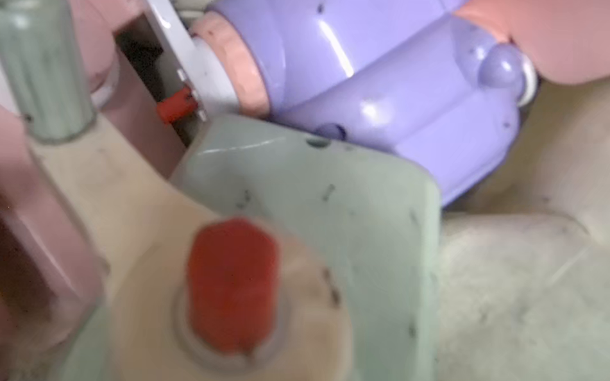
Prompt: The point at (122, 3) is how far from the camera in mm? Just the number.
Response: 105

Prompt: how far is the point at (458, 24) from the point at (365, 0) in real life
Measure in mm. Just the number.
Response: 25

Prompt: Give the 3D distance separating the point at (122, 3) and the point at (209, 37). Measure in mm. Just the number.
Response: 24

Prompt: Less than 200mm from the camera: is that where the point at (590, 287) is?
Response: yep

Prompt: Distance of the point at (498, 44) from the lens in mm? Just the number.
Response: 118

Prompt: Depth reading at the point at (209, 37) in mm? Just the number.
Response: 111

